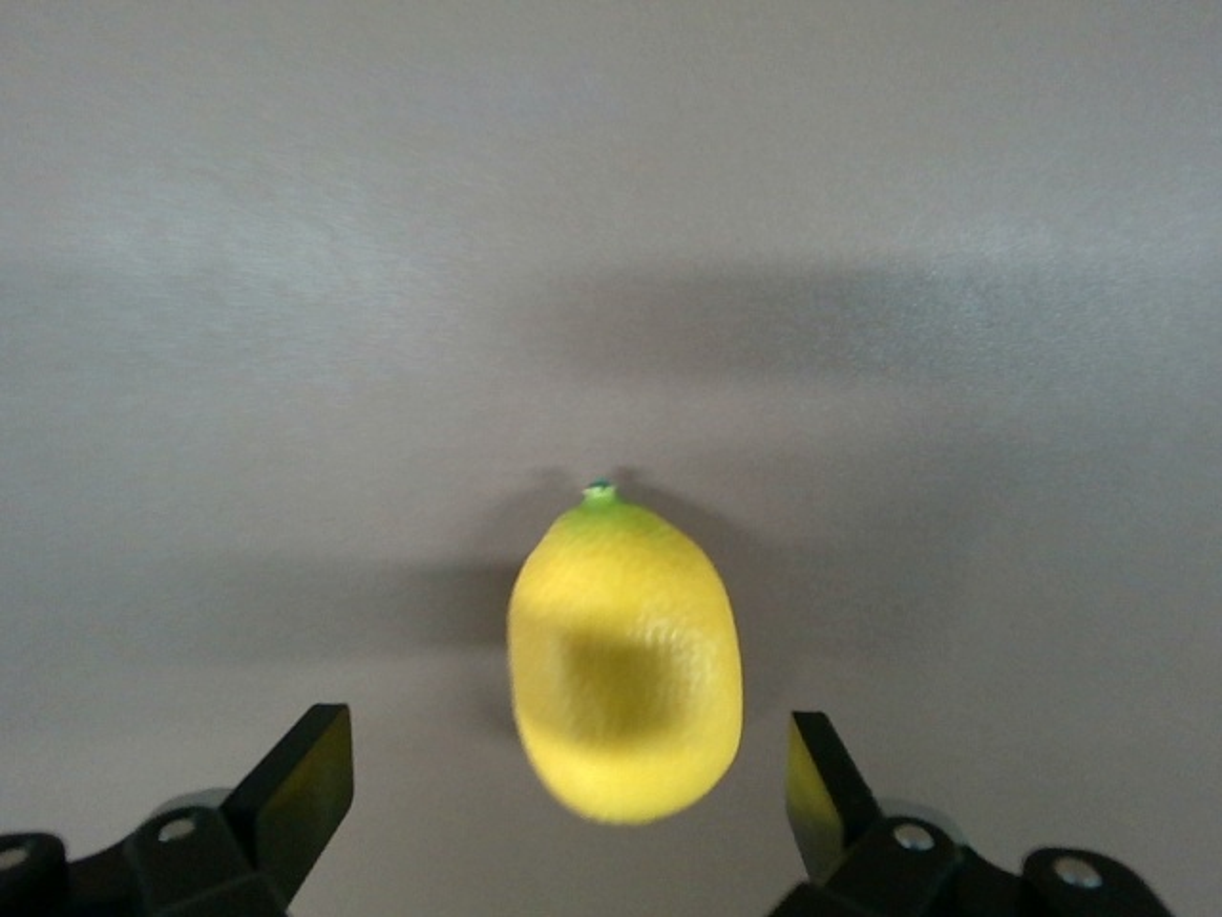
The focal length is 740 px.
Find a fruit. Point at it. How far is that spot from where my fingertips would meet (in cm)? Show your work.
Where the fingertips would meet: at (570, 746), depth ~ 16.4 cm
Fruit: at (627, 661), depth ~ 18.2 cm
Ahead = object depth - fingertip depth = 18.2 - 16.4 = 1.8 cm
Right of the fingertips ~ 1.3 cm
Down from the fingertips ~ -1.4 cm
Straight-line distance = sqrt(ahead**2 + right**2 + down**2) = sqrt(1.8**2 + 1.3**2 + (-1.4)**2) = 2.6 cm
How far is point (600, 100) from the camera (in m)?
0.203
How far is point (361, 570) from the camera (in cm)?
22.7
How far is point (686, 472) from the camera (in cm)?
22.6
